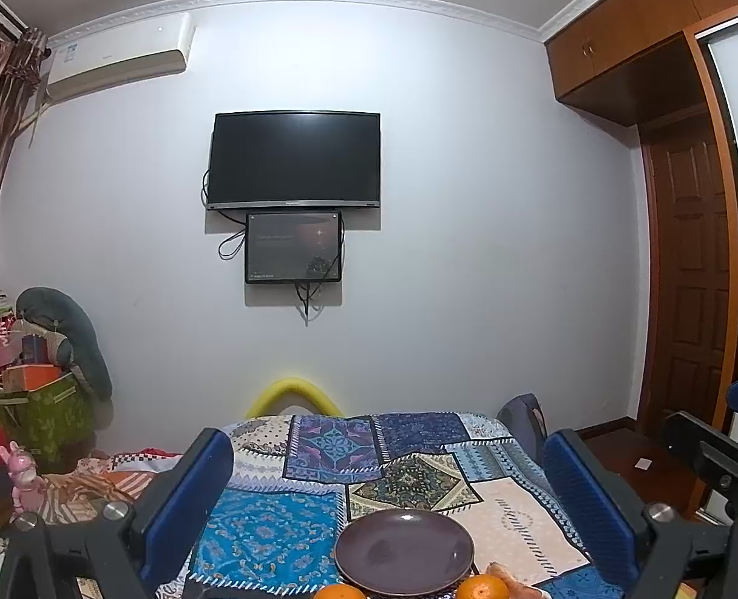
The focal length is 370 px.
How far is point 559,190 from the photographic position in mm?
1763

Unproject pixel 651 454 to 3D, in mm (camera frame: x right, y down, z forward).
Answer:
(1605, 860, 1535)

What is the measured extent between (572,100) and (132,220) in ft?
7.767

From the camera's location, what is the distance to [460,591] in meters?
0.323

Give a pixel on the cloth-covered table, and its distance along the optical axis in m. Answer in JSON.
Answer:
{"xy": [291, 516], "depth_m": 0.536}

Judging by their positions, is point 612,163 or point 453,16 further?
point 612,163

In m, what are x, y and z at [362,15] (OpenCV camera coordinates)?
(-0.057, -1.486, 1.529)

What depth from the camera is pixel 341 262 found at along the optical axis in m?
1.572

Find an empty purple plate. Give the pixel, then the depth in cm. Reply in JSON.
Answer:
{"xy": [403, 551], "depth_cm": 44.1}

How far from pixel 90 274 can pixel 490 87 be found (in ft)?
7.101

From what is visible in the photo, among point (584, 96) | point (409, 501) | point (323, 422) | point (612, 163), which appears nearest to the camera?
point (409, 501)

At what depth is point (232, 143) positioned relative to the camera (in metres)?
1.405

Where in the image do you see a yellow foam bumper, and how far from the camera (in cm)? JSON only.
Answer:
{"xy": [294, 394], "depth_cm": 154.7}

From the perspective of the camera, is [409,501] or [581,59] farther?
[581,59]

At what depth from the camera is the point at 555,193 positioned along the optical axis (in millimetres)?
1757

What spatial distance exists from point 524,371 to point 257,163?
159.7cm

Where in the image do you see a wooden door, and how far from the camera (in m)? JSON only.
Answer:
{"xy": [692, 273], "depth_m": 1.496}

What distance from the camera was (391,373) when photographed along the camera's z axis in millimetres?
1637

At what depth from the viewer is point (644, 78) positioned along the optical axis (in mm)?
1227

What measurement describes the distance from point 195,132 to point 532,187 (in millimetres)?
1649

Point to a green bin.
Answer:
[42, 419]

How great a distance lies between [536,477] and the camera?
63.5 cm
